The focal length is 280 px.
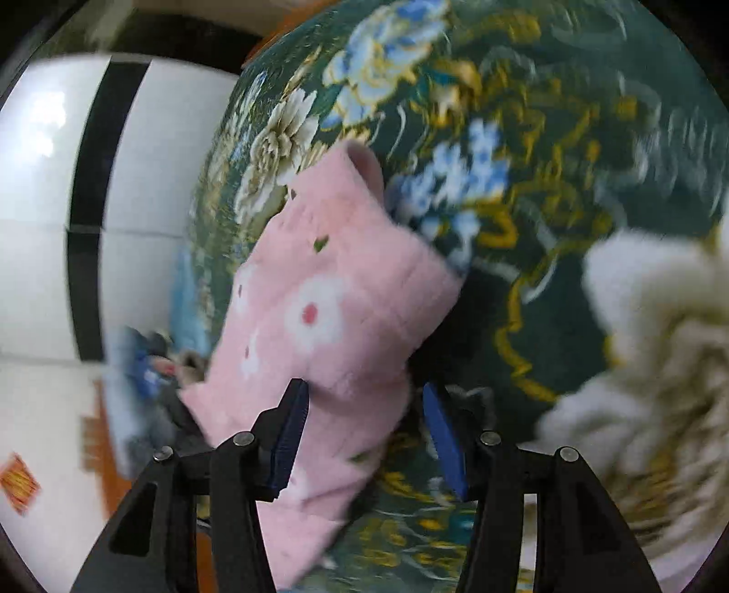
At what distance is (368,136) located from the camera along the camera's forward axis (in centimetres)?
20.6

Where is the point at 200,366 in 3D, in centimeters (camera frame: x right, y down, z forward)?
(-39.0, 12.3, 58.0)

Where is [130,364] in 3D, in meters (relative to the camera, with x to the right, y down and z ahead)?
(-1.172, 0.252, 1.033)

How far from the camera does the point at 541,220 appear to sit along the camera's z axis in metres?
0.109

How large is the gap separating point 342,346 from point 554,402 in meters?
0.103

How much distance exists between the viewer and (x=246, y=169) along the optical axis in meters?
0.461

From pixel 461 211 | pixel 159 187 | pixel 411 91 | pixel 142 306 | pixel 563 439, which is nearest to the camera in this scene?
pixel 563 439

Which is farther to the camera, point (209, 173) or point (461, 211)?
point (209, 173)

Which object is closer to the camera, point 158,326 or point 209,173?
point 209,173

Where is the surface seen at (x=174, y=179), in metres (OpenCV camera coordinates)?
(-1.074, -0.763, 1.189)

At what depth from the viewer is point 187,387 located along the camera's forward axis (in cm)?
53.5

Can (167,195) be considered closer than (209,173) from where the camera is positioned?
No

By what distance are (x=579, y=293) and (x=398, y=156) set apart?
153mm

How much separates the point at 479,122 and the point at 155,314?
2.040 meters

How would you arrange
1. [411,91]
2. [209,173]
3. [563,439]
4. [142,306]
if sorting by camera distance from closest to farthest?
[563,439] < [411,91] < [209,173] < [142,306]

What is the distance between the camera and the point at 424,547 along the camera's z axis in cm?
14.9

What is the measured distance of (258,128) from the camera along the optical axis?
1.434 feet

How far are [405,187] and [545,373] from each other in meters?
0.145

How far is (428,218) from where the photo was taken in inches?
6.42

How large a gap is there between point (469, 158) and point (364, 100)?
0.475ft

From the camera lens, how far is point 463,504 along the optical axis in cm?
13.4

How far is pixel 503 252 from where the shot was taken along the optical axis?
0.412 feet

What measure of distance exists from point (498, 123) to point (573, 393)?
14.7cm
